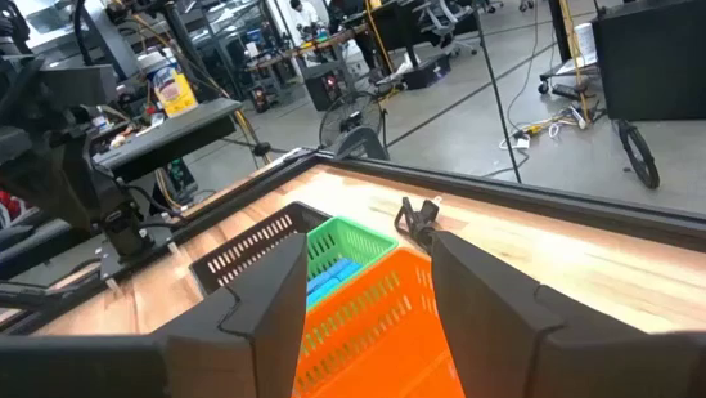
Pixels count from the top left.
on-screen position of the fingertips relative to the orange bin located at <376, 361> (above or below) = Above.
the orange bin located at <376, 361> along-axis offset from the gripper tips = 151 mm.
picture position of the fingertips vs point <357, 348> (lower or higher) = Higher.
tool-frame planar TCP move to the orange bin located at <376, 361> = 22 mm right / 186 mm down.
